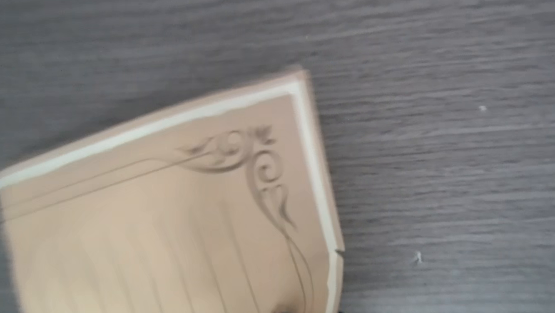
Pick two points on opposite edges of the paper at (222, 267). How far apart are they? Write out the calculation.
Actual size ~ 12.4 cm
Edges: (21, 310), (342, 243)
Size in pixels = sqrt((342 - 21)**2 + (310 - 243)**2) = 328 px
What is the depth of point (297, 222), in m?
0.092
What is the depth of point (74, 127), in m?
0.108
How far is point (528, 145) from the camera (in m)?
0.096
